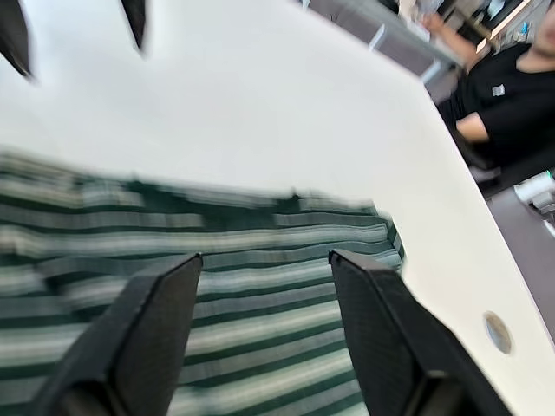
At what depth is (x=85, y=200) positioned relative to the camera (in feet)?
0.559

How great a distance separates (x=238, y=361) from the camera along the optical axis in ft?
0.557

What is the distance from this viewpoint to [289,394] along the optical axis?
0.569 ft

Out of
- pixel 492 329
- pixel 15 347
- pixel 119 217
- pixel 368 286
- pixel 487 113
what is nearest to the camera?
pixel 368 286

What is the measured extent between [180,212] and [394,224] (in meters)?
0.236

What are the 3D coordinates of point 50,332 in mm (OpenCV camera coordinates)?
(-118, 56, 137)

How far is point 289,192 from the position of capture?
0.256 meters

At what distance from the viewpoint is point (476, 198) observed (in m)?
0.455

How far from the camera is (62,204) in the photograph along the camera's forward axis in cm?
16.5

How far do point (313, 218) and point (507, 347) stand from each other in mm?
275

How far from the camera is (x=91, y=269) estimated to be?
0.513 ft

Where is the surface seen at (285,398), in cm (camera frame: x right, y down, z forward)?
(0.6, 11.3, 17.2)

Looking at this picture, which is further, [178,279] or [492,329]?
[492,329]

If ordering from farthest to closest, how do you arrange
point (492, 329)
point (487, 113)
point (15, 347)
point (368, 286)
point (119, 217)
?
point (487, 113), point (492, 329), point (119, 217), point (15, 347), point (368, 286)

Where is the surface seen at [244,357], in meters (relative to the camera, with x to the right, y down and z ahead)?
(-0.020, 0.087, 0.173)

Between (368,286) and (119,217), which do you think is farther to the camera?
(119,217)

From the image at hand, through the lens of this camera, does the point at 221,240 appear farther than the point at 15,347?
Yes

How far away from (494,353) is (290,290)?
0.254 meters

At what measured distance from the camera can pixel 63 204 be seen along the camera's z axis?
165 millimetres

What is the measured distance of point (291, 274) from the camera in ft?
0.714

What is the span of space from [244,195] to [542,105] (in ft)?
3.783

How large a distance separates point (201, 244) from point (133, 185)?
0.063 meters
